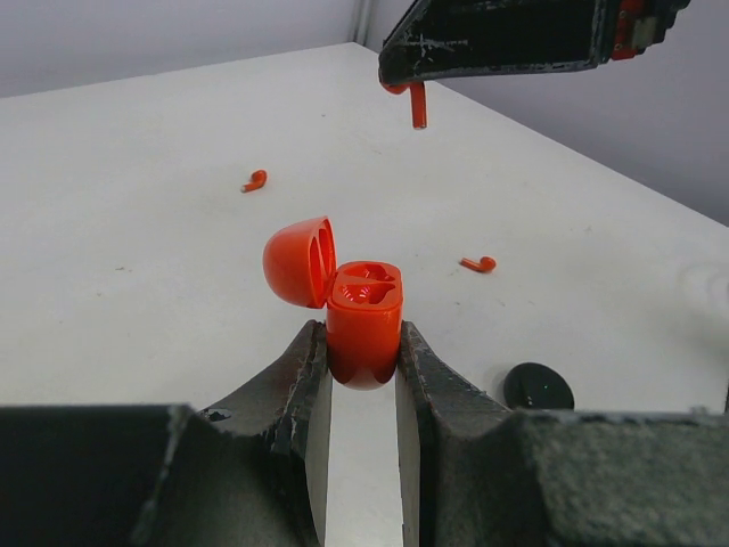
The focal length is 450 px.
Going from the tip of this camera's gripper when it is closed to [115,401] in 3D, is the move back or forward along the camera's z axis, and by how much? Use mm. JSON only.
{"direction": "forward", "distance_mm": 110}

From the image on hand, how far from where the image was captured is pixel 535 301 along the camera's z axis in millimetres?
403

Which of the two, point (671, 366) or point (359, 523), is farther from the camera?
point (671, 366)

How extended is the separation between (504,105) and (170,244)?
606 mm

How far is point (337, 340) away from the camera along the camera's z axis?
0.118 metres

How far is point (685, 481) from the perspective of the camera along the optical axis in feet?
0.101

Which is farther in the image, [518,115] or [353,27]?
[353,27]

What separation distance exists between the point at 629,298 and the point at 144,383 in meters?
0.430

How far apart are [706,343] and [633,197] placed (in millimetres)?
257

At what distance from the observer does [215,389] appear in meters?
0.278

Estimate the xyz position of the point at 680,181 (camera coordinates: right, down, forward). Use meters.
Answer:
(0.456, -0.139, 0.638)

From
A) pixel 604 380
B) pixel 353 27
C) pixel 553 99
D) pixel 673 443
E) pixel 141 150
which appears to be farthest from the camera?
pixel 353 27

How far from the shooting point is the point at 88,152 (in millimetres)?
422

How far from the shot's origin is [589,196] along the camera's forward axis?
1.880 feet

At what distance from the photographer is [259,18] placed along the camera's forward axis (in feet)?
2.182

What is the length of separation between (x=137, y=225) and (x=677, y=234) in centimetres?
60.5

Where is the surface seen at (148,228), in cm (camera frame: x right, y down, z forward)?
(-17.8, -4.1, 36.6)

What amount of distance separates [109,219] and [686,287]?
1.851ft

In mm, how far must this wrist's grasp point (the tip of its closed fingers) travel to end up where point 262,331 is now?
184

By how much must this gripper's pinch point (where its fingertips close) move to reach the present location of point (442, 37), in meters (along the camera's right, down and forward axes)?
(0.030, -0.111, 0.022)

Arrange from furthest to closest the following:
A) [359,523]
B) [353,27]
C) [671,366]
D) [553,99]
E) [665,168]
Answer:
[353,27]
[553,99]
[665,168]
[671,366]
[359,523]

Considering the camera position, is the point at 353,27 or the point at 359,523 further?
the point at 353,27

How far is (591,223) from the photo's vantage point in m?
0.524

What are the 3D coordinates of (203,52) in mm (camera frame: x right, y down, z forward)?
(-229, -318, 626)

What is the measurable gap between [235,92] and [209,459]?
612mm

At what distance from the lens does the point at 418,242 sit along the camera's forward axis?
0.429 meters

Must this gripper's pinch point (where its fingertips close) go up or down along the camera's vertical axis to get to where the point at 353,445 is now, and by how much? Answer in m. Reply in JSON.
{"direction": "down", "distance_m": 0.083}
